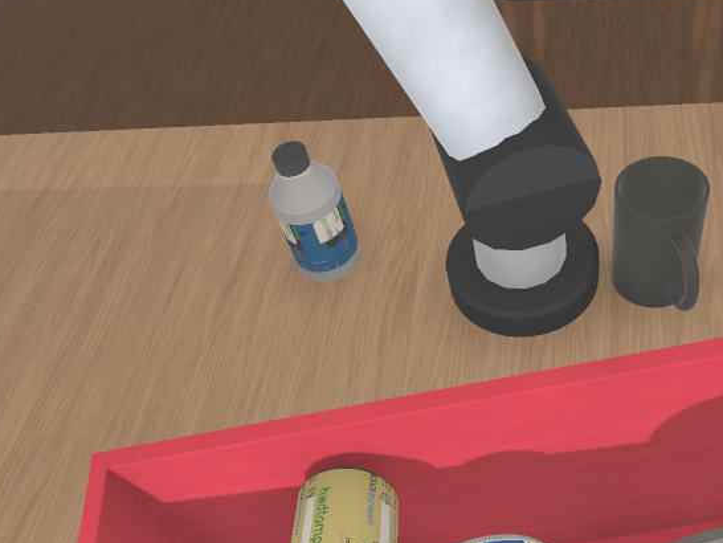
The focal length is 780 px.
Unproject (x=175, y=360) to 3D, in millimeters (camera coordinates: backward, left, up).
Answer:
(-719, 170, -82)

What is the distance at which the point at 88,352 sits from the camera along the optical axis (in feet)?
2.456

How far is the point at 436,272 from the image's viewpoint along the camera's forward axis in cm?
71.5

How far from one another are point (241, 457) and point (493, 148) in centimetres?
25.8

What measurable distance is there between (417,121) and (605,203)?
0.235 m

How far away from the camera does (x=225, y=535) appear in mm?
476

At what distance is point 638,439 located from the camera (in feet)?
1.378

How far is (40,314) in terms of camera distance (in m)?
0.796

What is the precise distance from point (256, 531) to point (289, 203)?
28.9 cm

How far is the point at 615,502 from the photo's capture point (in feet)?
1.587

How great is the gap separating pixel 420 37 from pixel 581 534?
340mm

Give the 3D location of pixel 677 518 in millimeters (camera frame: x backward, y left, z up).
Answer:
(-512, -211, -165)

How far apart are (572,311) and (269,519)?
12.09 inches

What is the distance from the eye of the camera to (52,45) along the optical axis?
2661 mm

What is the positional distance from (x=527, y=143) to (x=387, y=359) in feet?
0.793

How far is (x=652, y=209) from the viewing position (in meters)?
0.641

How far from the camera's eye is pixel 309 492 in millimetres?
395

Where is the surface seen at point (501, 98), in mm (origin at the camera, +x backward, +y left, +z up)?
(-492, -88, 109)
